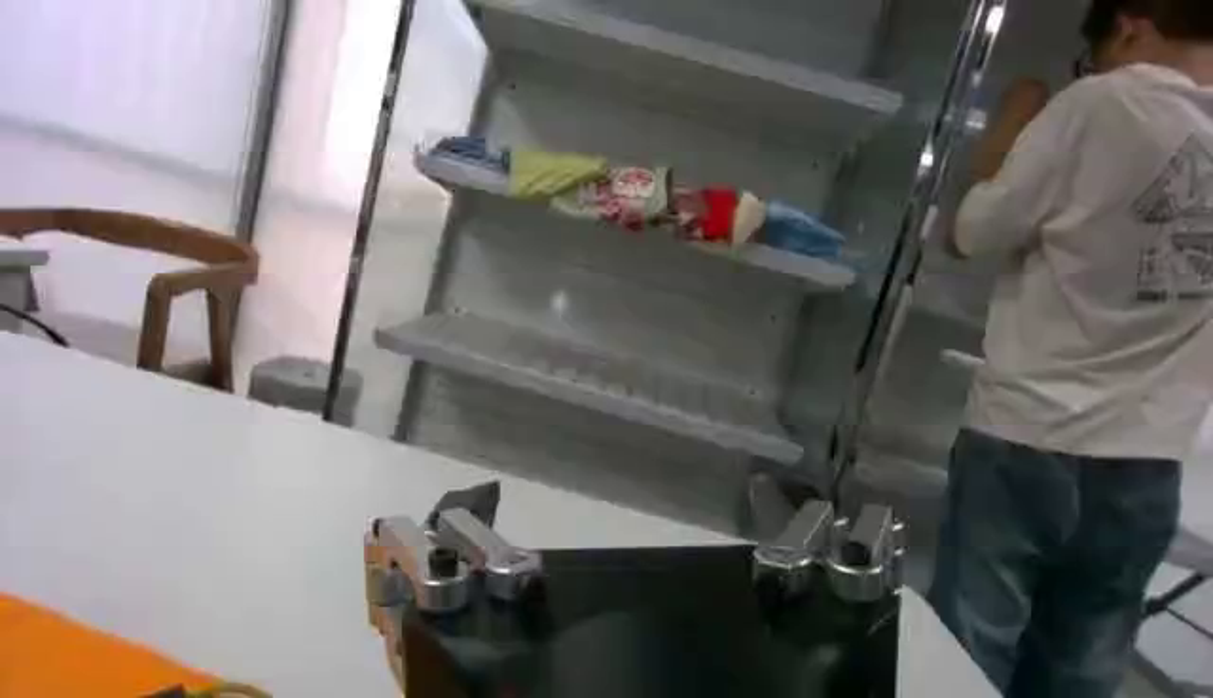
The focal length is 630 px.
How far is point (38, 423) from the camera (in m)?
0.442
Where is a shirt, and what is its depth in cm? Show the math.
Pixel: (1092, 385)
Edge pixels: (1084, 80), (1084, 454)
Apparent size = 454 - 80 = 374 px
Real size ≈ 56.6 cm
Distance = focal length · real size / apparent size = 630 · 56.6 / 374 = 95.3 cm
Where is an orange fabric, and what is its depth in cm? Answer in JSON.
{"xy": [65, 661], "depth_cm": 23.7}
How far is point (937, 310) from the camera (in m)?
1.147
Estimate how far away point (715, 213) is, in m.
1.181
